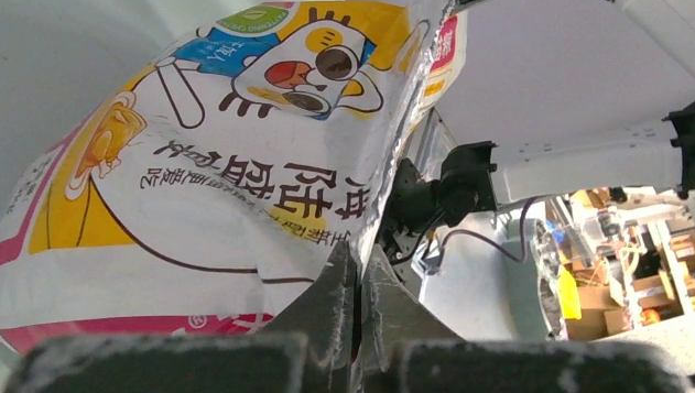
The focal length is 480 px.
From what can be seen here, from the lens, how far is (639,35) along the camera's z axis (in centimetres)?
70.3

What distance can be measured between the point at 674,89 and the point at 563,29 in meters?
0.207

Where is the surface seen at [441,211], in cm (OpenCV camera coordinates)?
(11.8, 1.9, 59.1)

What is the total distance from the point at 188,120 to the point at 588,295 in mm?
4372

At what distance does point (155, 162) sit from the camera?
8.41 inches

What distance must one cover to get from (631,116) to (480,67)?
26.9cm

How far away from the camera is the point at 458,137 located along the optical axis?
92.1 cm

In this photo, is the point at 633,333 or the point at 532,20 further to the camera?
the point at 633,333

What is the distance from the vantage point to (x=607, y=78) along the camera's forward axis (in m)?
0.759

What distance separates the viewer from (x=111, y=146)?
22.3cm

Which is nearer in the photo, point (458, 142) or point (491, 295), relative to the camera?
point (491, 295)

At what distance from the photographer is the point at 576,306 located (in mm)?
3621

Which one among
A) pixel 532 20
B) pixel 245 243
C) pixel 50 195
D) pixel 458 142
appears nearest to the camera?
pixel 245 243

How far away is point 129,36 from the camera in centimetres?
40.3

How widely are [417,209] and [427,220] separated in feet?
0.063

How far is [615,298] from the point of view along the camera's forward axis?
149.30 inches

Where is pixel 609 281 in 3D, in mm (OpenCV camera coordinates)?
(2214, 715, 3909)

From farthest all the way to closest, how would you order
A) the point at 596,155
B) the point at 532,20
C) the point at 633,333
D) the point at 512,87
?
the point at 633,333 > the point at 512,87 > the point at 532,20 > the point at 596,155

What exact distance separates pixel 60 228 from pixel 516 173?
0.458 meters

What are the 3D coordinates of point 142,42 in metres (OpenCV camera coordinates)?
(-0.176, -0.133, 0.412)

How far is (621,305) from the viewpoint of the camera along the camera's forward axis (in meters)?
3.738

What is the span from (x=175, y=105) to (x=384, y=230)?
1.323ft

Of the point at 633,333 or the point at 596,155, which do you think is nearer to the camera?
the point at 596,155
